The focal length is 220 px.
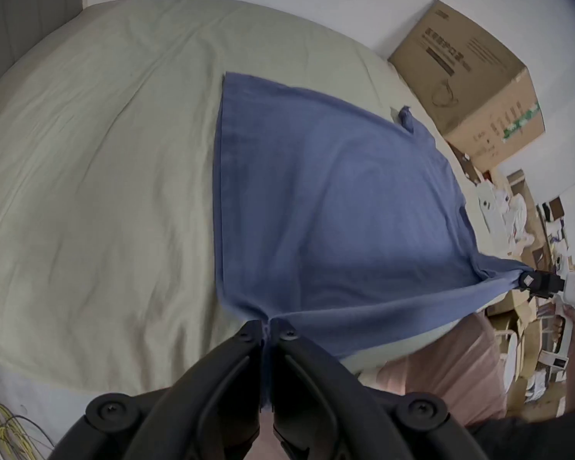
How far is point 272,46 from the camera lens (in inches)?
16.31

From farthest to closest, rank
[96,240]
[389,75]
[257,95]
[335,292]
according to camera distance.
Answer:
[389,75] > [257,95] > [335,292] > [96,240]

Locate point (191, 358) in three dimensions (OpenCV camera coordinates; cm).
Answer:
(-8.6, 12.0, 16.6)

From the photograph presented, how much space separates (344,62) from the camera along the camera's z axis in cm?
53.9

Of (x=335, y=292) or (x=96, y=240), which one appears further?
(x=335, y=292)

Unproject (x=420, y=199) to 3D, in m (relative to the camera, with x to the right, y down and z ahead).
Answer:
(0.272, -0.061, 0.396)

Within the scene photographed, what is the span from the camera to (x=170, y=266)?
18.7 centimetres

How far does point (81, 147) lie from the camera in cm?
17.8

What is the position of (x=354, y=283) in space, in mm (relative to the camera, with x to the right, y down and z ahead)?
(84, 66, 260)

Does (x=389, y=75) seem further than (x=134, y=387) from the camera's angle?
Yes

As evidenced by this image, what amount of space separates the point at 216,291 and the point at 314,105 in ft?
1.138

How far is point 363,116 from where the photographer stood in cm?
41.9

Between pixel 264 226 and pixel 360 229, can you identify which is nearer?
pixel 264 226

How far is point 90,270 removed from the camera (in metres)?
0.151

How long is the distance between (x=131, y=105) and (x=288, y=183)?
0.830 ft

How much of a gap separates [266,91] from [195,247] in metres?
0.288

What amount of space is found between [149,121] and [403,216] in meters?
0.417

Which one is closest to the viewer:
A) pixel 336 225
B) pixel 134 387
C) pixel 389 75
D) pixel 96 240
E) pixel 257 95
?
pixel 134 387

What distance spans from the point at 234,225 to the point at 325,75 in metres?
0.448

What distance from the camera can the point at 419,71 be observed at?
71.8 centimetres

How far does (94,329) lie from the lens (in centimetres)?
13.5

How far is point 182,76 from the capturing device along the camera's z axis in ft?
0.902

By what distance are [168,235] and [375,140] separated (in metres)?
0.404
